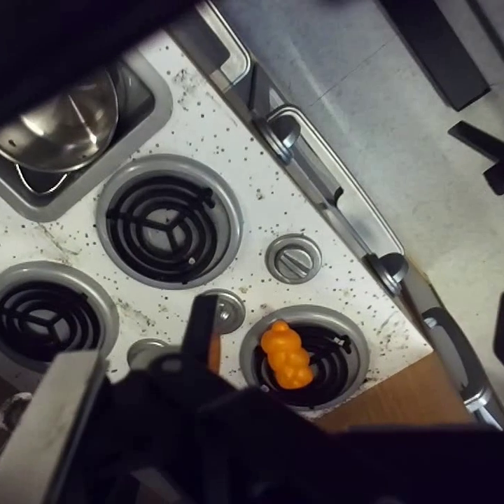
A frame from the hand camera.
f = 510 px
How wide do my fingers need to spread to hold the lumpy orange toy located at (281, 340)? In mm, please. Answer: 36 mm.
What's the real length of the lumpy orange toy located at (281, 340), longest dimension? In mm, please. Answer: 72 mm.
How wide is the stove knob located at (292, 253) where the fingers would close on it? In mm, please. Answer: 52 mm.
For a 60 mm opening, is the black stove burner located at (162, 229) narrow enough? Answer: No.
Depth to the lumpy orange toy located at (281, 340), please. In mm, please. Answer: 499 mm.
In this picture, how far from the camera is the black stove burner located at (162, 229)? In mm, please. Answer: 480 mm.
